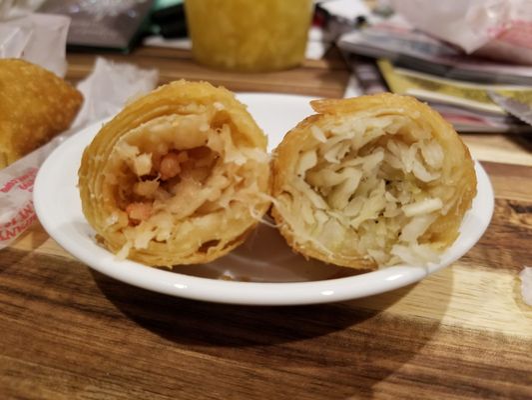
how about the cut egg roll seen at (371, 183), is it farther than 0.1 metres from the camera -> Yes.
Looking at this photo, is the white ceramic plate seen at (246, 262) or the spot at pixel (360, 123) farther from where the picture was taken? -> I think the white ceramic plate seen at (246, 262).
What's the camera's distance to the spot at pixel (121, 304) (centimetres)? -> Its depth is about 28.5 centimetres.
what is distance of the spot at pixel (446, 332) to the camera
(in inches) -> About 10.9 inches from the camera.
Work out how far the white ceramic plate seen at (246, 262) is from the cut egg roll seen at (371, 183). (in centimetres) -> 5.7 centimetres or so.
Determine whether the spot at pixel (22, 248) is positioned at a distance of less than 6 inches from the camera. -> No.
